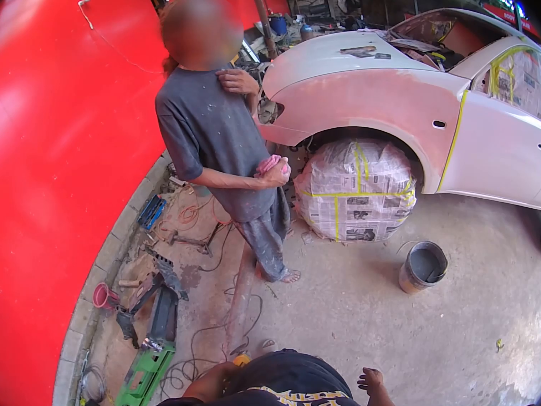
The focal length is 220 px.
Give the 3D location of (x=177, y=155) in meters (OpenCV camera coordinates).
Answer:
(-0.299, -0.159, 0.650)

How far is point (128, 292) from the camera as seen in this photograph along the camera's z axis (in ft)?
5.62

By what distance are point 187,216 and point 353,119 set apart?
194.3cm

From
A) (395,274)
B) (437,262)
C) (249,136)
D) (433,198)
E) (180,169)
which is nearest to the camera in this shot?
(180,169)

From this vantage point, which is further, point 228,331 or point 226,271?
point 226,271

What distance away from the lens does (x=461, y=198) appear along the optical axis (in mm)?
1435

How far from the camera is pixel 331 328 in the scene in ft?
4.18

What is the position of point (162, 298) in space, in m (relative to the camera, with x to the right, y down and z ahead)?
(-0.867, 0.767, 1.483)

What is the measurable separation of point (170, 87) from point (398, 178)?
1.17m

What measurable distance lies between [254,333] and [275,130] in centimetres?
135.6

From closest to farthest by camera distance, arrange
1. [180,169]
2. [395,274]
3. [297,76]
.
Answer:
[180,169] < [297,76] < [395,274]

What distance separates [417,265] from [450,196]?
3.131 feet

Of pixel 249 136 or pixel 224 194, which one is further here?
pixel 224 194

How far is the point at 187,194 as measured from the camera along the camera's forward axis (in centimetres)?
245.4

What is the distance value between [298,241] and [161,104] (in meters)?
1.47

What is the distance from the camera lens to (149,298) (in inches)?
60.32

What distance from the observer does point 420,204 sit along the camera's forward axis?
164.2 cm

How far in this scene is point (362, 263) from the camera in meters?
1.52

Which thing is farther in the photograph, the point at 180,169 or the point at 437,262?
the point at 437,262

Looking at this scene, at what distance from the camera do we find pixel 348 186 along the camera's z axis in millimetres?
1198

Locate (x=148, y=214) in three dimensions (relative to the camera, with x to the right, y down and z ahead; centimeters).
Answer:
(-148.0, 12.5, 235.9)

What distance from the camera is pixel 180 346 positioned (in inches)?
52.27

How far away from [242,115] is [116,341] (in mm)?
2226
